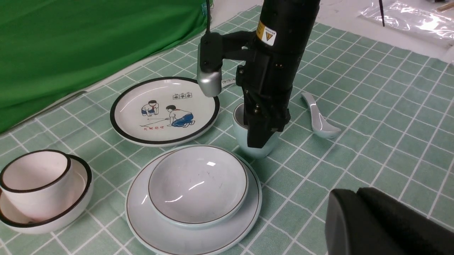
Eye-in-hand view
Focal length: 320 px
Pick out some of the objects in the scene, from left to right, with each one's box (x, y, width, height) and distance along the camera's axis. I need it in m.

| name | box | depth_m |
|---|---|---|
| green cloth | [0, 0, 206, 133] | 0.570 |
| white cup | [0, 150, 73, 71] | 0.407 |
| white bowl | [0, 155, 94, 79] | 0.404 |
| white plate with black rim | [110, 77, 110, 70] | 0.576 |
| white plate with black rim | [125, 146, 137, 109] | 0.391 |
| white bowl | [148, 146, 101, 82] | 0.451 |
| white spoon | [301, 92, 40, 47] | 0.534 |
| clear plastic bag | [361, 0, 93, 46] | 0.863 |

